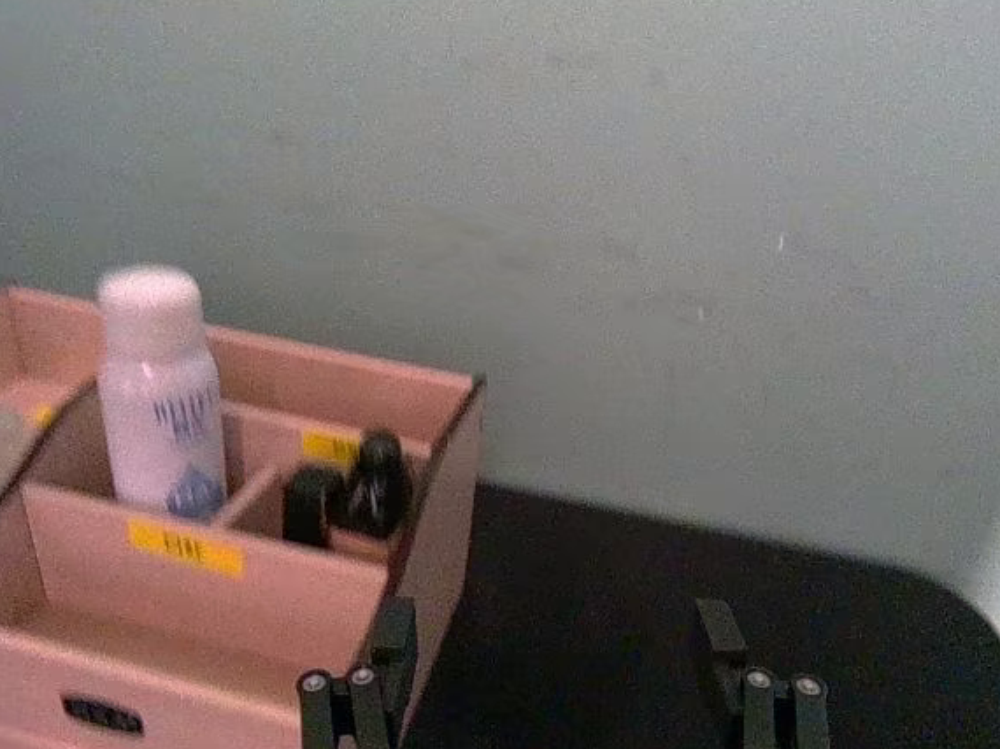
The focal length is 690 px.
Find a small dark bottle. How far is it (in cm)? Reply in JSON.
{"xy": [378, 486], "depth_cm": 27.3}
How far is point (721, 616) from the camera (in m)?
0.153
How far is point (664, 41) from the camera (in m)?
0.377
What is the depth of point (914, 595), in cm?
45.4
